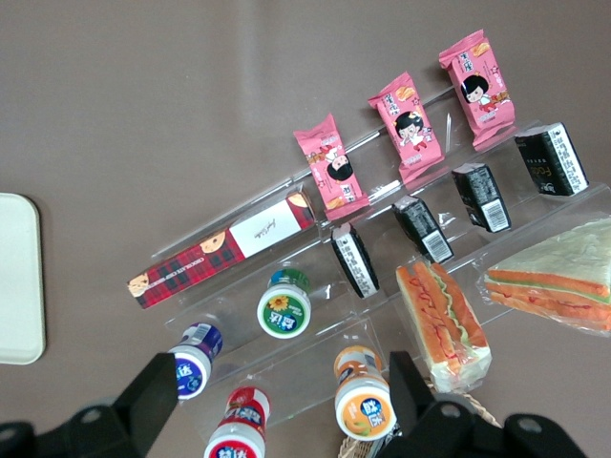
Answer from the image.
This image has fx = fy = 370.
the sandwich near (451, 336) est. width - 53 mm
